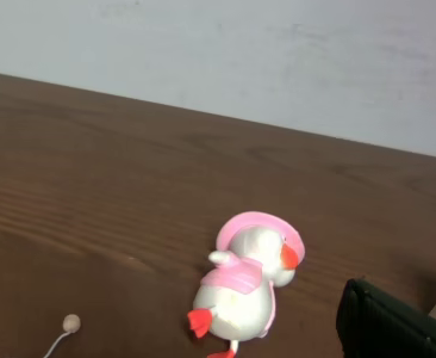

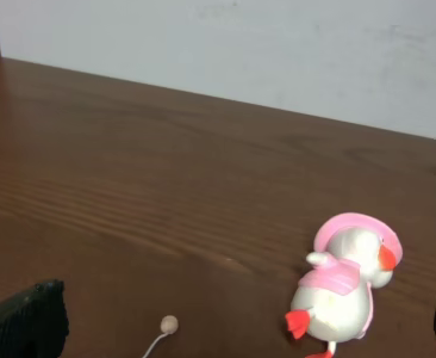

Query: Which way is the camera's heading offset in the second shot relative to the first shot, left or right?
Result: Left.
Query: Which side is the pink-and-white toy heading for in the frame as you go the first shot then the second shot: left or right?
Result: Right.
